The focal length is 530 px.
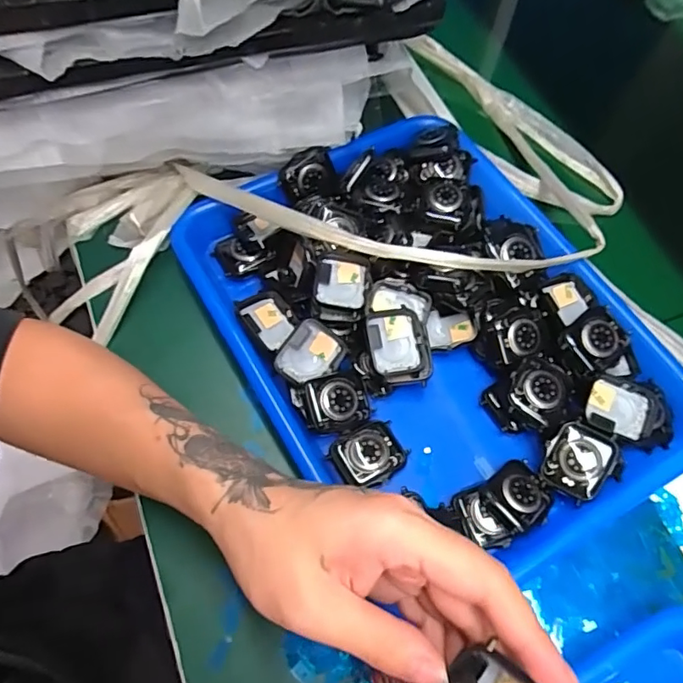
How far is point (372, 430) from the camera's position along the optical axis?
333 millimetres

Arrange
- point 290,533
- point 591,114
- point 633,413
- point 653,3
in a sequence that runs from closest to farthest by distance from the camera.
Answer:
point 290,533 < point 633,413 < point 653,3 < point 591,114

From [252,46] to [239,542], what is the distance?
0.298 meters

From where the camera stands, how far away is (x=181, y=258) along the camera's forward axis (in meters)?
0.383

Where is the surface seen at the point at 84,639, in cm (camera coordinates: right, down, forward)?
(-19.2, 22.4, 37.7)

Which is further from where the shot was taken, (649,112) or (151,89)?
(649,112)

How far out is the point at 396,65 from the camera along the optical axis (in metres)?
0.395

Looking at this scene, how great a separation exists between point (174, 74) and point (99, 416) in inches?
8.68

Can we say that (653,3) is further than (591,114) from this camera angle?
No

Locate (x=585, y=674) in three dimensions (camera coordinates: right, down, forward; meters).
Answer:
(0.128, 0.175, 0.258)

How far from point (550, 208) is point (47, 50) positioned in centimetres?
37.0

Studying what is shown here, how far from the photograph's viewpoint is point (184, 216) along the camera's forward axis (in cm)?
39.7

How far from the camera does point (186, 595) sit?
0.961ft

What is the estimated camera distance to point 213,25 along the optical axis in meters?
0.315

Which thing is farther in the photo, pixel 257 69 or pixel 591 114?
pixel 591 114

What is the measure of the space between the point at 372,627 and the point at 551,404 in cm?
19.1

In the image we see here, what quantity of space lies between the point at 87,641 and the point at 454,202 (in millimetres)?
425

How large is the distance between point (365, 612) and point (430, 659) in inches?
1.18

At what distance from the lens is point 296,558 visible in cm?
20.0

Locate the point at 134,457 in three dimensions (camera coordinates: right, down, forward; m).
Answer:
(-0.107, 0.061, 0.268)

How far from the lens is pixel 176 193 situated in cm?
41.1

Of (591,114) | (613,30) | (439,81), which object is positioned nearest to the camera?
(439,81)

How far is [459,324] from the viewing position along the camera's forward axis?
37.2 cm
